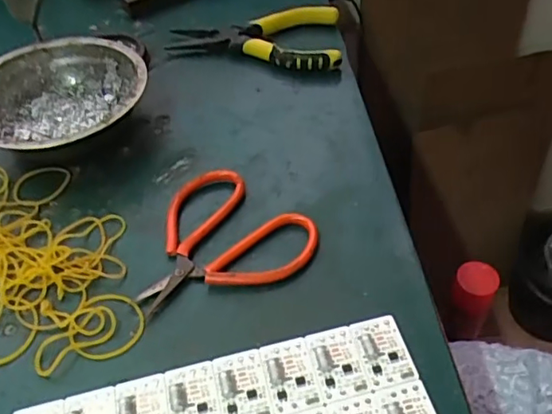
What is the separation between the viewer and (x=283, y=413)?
267mm

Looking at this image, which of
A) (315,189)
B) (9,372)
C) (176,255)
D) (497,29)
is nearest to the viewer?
(9,372)

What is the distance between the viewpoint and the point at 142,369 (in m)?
0.289

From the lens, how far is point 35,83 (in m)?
0.436

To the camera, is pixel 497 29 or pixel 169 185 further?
pixel 497 29

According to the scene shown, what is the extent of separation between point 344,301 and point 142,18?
0.343 meters

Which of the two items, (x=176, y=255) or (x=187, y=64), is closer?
(x=176, y=255)

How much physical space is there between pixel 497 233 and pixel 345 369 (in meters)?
0.820

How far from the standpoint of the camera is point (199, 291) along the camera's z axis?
31.9 cm

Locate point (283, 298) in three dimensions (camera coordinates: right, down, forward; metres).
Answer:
(0.004, 0.053, 0.312)

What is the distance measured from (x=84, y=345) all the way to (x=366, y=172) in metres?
0.208

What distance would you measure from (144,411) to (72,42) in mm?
296

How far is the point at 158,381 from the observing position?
0.925 feet

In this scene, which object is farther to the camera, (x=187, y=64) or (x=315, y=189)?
(x=187, y=64)

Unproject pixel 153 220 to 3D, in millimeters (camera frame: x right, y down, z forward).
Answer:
(-80, 9, 362)

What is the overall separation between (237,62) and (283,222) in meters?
0.184

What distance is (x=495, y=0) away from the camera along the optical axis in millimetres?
877

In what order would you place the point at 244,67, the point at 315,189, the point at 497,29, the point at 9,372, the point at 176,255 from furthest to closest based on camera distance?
the point at 497,29
the point at 244,67
the point at 315,189
the point at 176,255
the point at 9,372

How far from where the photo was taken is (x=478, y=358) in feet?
1.433

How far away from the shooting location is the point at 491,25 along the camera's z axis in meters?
0.945

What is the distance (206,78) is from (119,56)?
7.0cm

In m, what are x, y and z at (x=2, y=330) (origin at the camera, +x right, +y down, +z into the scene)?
(-0.153, 0.069, 0.310)

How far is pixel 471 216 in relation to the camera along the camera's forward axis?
97.7 centimetres
